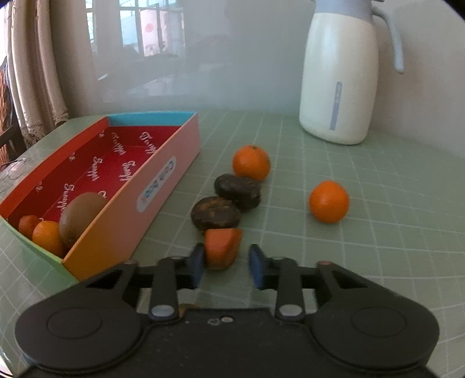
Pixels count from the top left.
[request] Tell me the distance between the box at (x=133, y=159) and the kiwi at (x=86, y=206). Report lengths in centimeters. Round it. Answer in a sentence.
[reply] The distance separating the box at (x=133, y=159) and the kiwi at (x=86, y=206) is roughly 15 centimeters.
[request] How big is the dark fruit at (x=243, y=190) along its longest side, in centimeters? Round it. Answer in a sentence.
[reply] Tip to tip, the dark fruit at (x=243, y=190) measures about 4 centimeters.
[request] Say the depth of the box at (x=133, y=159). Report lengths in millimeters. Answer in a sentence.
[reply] In camera coordinates, the box at (x=133, y=159) has a depth of 291 millimeters.
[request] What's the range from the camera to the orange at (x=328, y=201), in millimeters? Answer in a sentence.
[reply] The orange at (x=328, y=201) sits 175 millimeters from the camera.
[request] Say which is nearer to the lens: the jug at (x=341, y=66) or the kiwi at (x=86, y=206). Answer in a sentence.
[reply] Weighing the jug at (x=341, y=66) against the kiwi at (x=86, y=206) for camera distance, the nearer is the kiwi.
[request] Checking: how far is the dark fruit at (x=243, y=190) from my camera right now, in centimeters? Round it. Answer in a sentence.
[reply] The estimated depth of the dark fruit at (x=243, y=190) from the camera is 19 centimeters.
